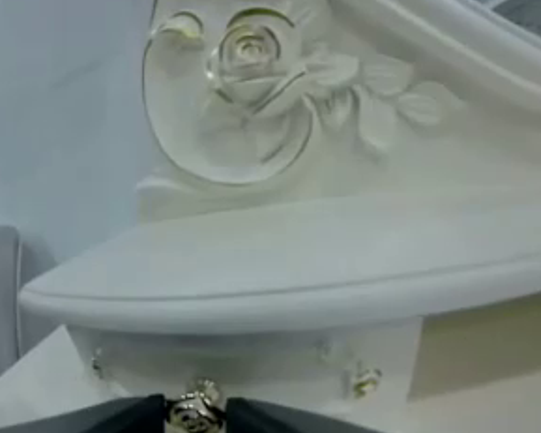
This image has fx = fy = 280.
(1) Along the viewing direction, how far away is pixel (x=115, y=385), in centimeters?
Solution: about 10.9cm
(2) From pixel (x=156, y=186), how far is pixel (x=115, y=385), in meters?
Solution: about 0.145m
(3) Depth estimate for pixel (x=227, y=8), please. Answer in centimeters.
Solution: about 17.7cm
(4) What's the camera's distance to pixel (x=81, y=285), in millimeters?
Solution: about 94mm
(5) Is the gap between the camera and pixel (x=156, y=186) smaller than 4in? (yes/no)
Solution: no
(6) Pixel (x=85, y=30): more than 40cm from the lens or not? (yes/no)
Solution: no
